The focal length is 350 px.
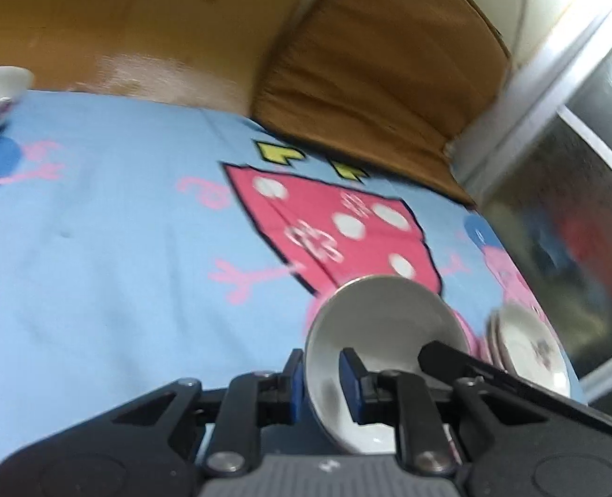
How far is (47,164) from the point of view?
0.601 ft

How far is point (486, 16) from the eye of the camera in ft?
1.279

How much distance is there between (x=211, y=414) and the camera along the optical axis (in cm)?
8.4

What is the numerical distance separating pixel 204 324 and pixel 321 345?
0.063 m

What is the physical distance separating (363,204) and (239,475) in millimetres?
298

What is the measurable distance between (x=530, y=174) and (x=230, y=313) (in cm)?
59.9

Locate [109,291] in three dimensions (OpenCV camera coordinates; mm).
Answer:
(-97, 19, 152)

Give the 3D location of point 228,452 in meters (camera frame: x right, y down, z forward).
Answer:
(-0.016, 0.040, 0.060)

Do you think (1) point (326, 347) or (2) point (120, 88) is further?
(2) point (120, 88)

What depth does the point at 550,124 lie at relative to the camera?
49.4 cm

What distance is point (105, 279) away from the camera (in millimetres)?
155

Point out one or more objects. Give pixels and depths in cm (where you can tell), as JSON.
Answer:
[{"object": "blue cartoon cloth", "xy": [109, 234], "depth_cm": 17.4}, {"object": "glass door", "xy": [602, 164]}, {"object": "plain white bowl", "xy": [381, 314], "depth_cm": 16.2}]

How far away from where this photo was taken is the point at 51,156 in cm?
19.0

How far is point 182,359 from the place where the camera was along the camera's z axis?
0.147 m

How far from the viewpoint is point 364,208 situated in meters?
0.327

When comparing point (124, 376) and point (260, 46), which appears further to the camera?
point (260, 46)

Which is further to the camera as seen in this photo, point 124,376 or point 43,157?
point 43,157

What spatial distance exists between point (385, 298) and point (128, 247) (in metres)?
0.137
